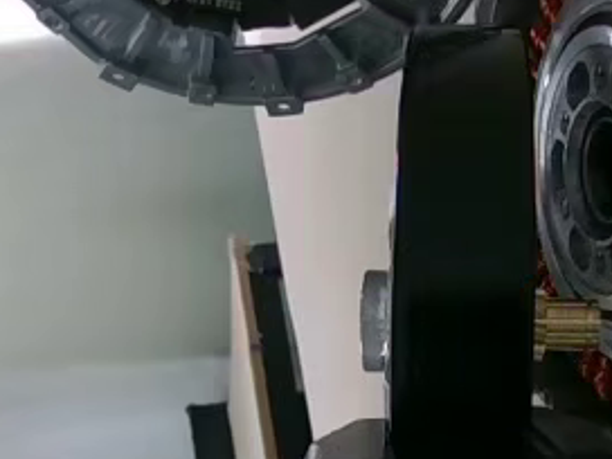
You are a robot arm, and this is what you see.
the spot at (437, 347) distance to camera (cm): 8.5
camera depth of the spot at (426, 93) (cm): 9.6
the spot at (439, 176)–the spot at (469, 228) distance (cm): 0.6
measured depth of the spot at (502, 142) (cm): 9.2
depth to the spot at (610, 417) (cm): 13.5
camera-to-spot at (511, 52) distance (cm): 10.1
measured depth of the spot at (439, 176) (cm): 9.0
lens-to-spot at (469, 228) distance (cm): 8.7
